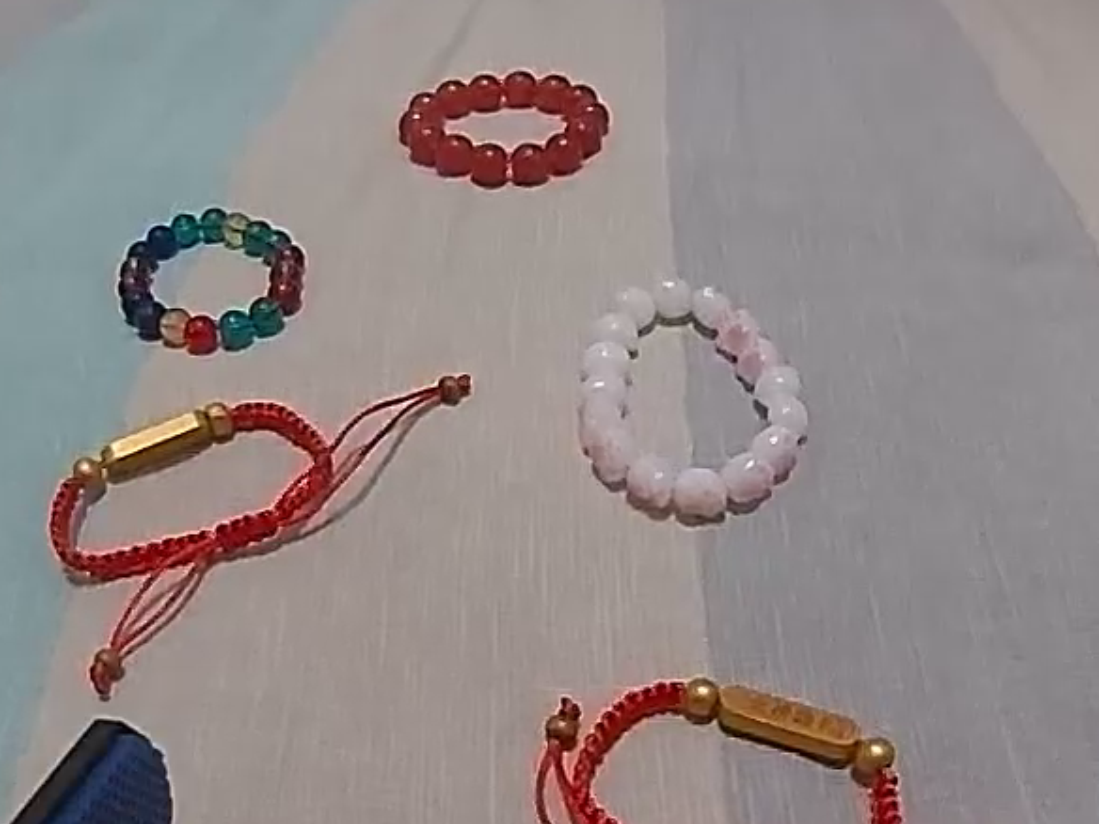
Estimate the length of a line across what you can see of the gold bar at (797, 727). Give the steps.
Physical size ≈ 2.9 cm
Endpoints: (719, 703), (856, 745)
Apparent size = sqrt((856 - 719)^2 + (745 - 703)^2) = 143 px
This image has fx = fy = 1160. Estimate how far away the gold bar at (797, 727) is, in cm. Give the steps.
Depth = focal length * physical size / apparent size = 1160 * 2.9 / 143 = 23.5 cm
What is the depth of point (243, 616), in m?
0.247
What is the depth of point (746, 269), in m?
0.354
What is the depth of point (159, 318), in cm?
31.2
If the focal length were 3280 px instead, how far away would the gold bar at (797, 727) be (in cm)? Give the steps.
Depth = focal length * physical size / apparent size = 3280 * 2.9 / 143 = 66.5 cm
